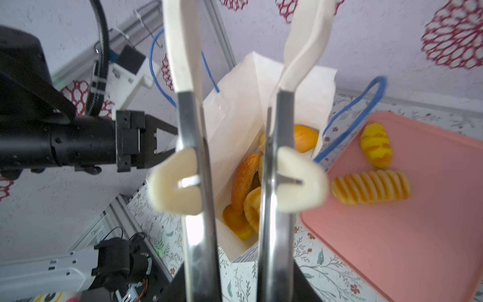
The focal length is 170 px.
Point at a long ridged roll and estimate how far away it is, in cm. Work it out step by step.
Position in the image: (371, 187)
Endpoints: (368, 171), (372, 203)
Span in pixels = sqrt((372 - 368)^2 + (203 - 171)^2) = 32 px
Actual span ≈ 6.6 cm
Distance from the camera = focal length * actual span / span in pixels = 170 * 6.6 / 32 = 35.1 cm
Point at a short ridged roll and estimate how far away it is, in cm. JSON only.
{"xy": [376, 145], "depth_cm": 40.2}
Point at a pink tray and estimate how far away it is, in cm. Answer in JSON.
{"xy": [392, 248], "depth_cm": 32.4}
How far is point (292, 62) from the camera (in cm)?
6.3
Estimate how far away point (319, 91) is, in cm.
27.1
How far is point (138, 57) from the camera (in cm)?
21.6
